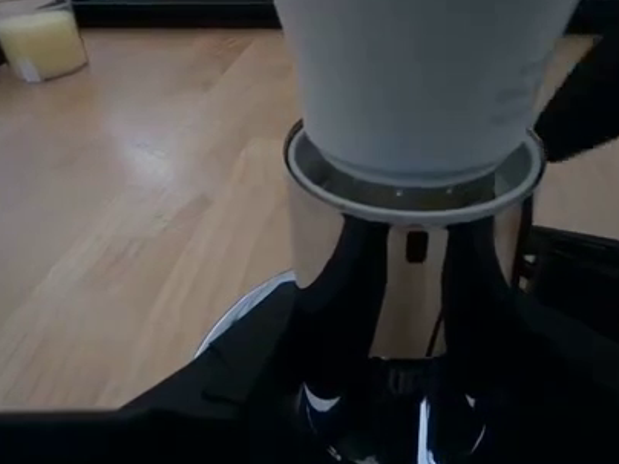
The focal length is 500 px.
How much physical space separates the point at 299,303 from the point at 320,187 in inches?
0.99

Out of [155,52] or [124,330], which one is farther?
[155,52]

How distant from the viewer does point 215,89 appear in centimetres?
30.4

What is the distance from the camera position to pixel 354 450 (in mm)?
89

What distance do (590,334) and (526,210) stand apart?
0.93 inches

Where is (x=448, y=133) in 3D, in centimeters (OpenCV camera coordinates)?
(1.8, -1.2, 6.2)

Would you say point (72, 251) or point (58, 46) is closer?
point (72, 251)

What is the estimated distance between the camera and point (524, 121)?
66 mm

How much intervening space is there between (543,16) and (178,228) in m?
0.167

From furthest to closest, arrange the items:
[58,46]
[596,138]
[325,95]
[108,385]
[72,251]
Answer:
[58,46] > [72,251] > [108,385] > [596,138] > [325,95]

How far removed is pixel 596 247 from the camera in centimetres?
13.5

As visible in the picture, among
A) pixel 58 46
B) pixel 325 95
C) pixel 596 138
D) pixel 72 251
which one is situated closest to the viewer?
pixel 325 95

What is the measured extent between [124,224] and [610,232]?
0.190m

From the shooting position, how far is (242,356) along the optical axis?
0.241ft

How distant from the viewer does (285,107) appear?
0.909ft

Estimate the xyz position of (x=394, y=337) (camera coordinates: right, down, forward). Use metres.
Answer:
(0.014, 0.017, 0.078)

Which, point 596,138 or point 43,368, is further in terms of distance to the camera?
point 43,368

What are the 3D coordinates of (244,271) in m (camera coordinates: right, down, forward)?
(-0.022, 0.014, 0.177)

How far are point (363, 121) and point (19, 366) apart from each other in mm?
140

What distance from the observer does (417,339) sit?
0.078m

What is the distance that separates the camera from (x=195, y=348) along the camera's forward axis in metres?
0.153

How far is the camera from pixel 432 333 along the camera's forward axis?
0.254 ft

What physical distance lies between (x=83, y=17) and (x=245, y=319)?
41.4cm
